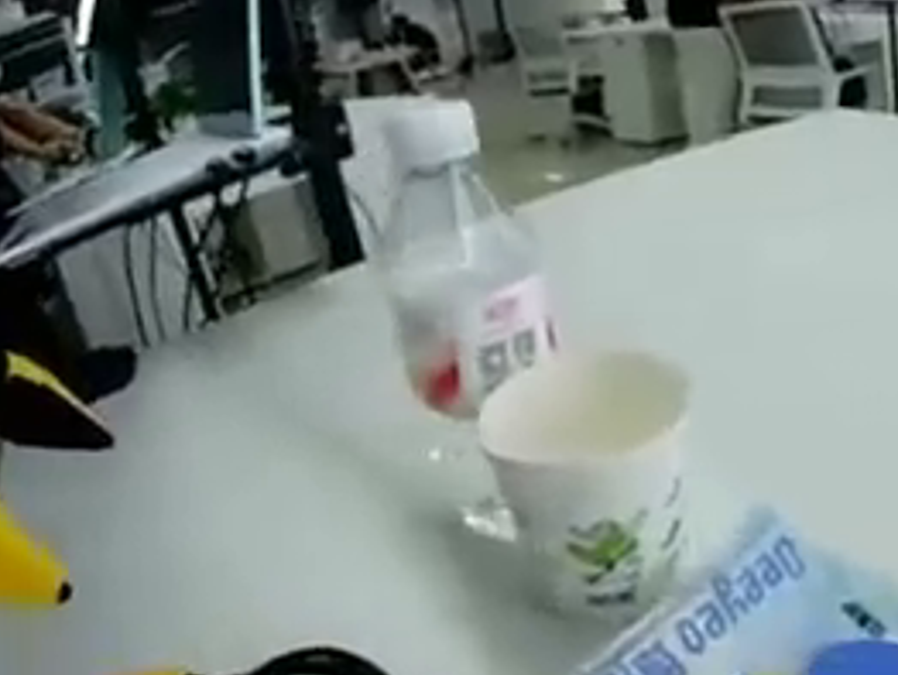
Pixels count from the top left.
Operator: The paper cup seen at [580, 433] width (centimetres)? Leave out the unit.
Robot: 5.7
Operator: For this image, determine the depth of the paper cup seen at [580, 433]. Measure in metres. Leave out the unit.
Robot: 0.228
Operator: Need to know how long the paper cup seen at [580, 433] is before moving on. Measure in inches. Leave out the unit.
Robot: 3.6
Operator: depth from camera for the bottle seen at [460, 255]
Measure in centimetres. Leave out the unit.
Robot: 25.2
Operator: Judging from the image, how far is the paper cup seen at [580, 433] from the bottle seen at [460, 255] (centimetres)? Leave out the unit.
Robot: 7.5
